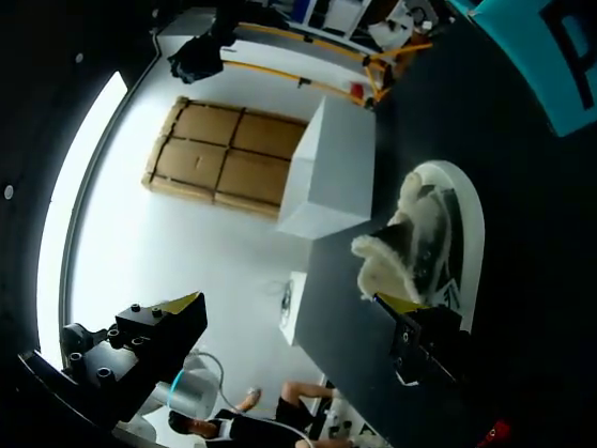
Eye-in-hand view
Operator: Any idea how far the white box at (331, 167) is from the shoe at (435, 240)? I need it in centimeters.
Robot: 30.1 centimeters
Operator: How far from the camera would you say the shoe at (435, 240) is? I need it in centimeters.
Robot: 18.4 centimeters
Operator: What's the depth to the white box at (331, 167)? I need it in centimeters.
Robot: 44.8 centimeters
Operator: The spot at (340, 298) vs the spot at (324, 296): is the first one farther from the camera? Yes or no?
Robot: no
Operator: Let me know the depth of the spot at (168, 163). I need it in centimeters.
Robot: 139.3 centimeters
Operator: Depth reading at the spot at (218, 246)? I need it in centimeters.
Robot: 149.9 centimeters
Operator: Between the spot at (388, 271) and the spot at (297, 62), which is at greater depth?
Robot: the spot at (297, 62)
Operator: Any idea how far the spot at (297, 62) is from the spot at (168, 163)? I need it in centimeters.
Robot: 146.7 centimeters
